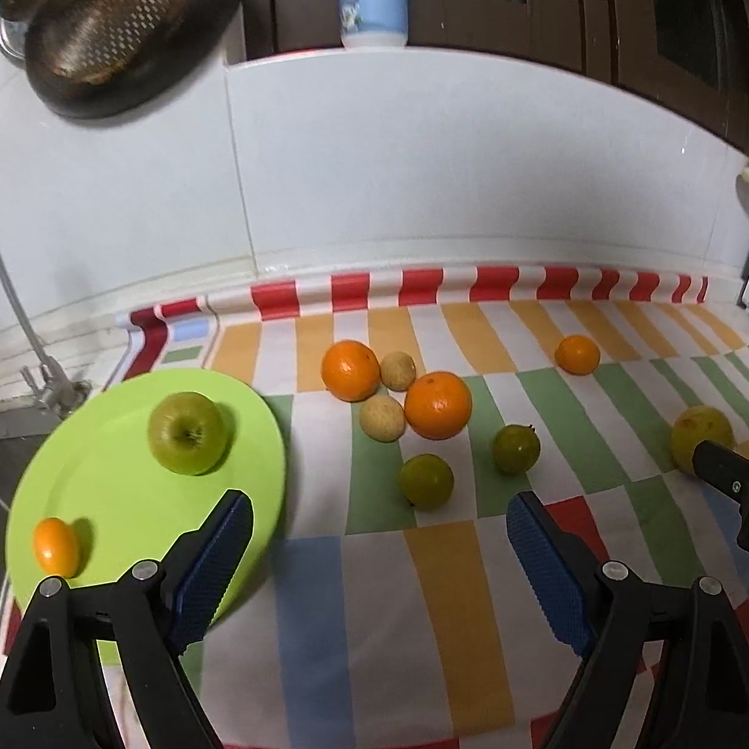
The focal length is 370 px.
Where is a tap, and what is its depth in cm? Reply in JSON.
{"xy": [58, 395], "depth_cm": 26.8}
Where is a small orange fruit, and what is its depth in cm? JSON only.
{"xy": [438, 397], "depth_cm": 21.4}
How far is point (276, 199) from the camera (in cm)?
29.1
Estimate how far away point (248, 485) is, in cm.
19.1
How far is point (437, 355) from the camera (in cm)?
29.5
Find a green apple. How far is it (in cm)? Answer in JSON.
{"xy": [190, 436], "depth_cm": 18.8}
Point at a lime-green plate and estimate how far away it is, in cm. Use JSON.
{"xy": [96, 474], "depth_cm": 20.6}
